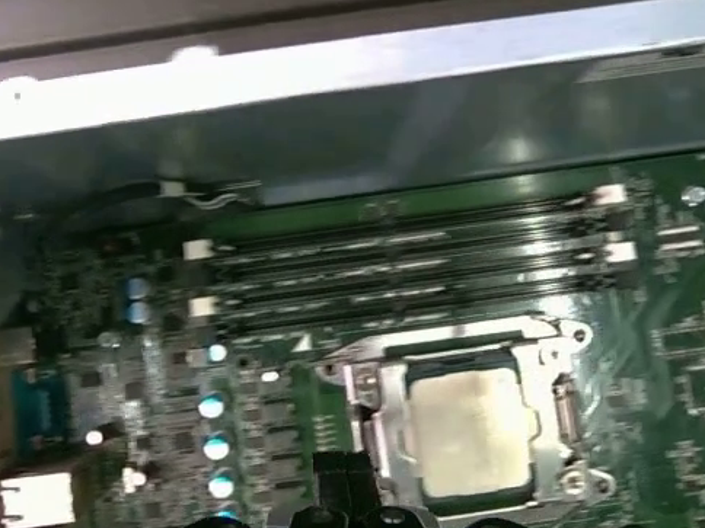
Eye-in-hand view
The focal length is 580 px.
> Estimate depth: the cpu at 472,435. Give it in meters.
0.212 meters.
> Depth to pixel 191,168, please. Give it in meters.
0.159 meters.
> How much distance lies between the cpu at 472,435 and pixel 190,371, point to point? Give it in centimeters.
10.6 centimeters.
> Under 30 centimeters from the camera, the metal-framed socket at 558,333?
Yes.
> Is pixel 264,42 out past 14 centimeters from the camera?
No.
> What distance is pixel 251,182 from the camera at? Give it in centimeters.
19.0 centimeters.
